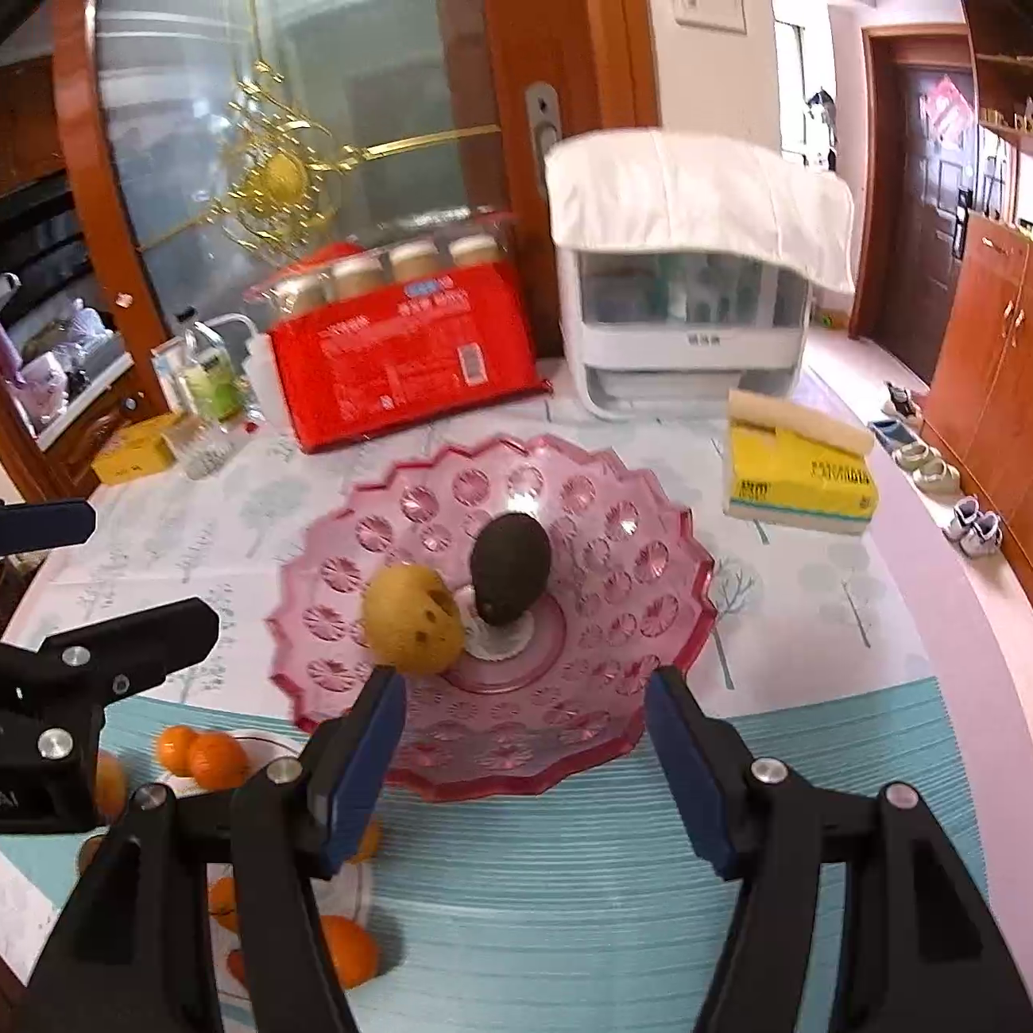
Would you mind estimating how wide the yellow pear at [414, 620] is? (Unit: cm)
6.3 cm
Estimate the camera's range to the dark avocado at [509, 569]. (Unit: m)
0.317 m
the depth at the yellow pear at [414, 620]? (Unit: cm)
27.4 cm
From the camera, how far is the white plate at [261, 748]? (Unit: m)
0.286 m
